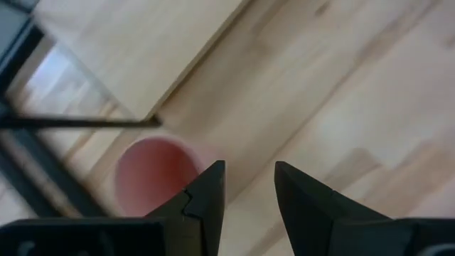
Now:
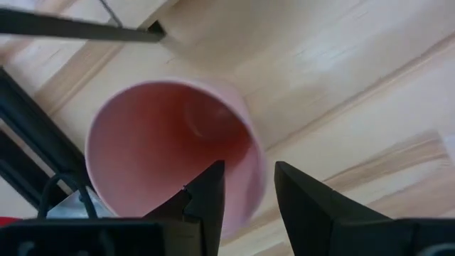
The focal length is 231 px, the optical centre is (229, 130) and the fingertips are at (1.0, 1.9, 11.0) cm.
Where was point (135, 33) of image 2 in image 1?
[140, 122]
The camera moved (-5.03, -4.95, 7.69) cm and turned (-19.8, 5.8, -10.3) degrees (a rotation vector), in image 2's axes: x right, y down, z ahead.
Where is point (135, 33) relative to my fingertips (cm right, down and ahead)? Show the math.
Same point in image 1: (140, 122)
Lens distortion: small, but the point shifts too little to triangulate reliably
Estimated depth ≈ 14.6 cm
Right of the camera = (x − centre x) × depth ÷ focal length = (135 − 229) × 14.6 ÷ 231 = -5.9 cm
Down from the camera = (y − centre y) × depth ÷ focal length = (33 − 130) × 14.6 ÷ 231 = -6.1 cm
Offset = (right, down, depth) − fingertips = (-5.9, -6.1, 14.6) − (1.0, 1.9, 11.0) = (-6.9, -8.0, 3.6) cm
Would closing now pinch that exact spot? no
